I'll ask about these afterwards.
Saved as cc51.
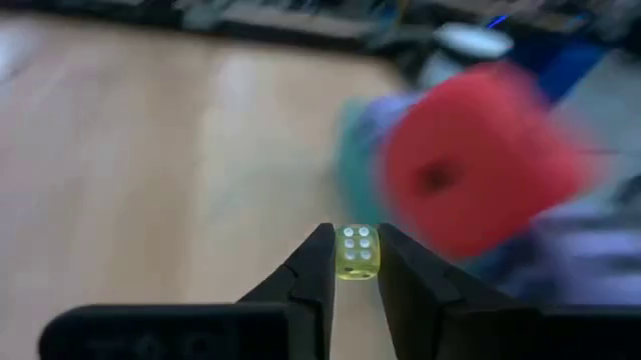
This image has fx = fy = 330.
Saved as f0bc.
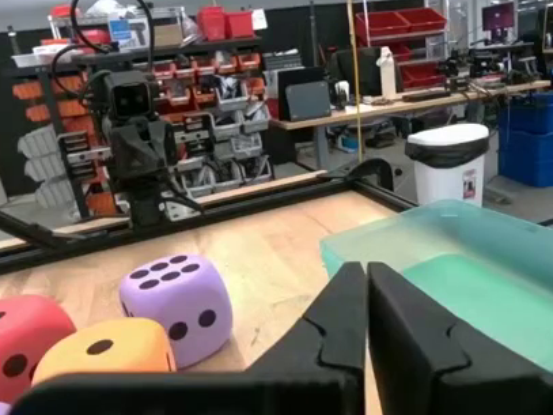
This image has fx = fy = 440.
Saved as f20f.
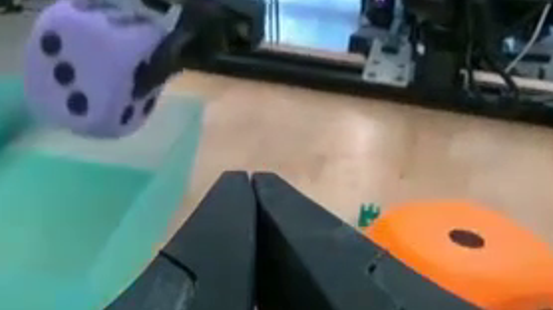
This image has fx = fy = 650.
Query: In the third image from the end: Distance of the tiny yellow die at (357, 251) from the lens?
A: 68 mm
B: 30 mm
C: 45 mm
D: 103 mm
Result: D
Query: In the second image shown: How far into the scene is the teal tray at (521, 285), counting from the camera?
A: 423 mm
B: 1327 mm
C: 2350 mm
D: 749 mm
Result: A
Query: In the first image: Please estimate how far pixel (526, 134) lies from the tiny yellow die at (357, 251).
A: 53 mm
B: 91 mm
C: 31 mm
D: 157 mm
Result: B
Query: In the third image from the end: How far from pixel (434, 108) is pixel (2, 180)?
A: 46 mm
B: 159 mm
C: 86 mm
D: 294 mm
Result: D
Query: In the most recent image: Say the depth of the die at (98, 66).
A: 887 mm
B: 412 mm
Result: B
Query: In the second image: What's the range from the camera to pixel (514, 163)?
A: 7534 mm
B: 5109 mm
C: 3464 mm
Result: C
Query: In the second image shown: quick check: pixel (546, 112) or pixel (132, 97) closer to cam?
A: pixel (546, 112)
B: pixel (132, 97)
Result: B
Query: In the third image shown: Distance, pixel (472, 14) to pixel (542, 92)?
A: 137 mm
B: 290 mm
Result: A
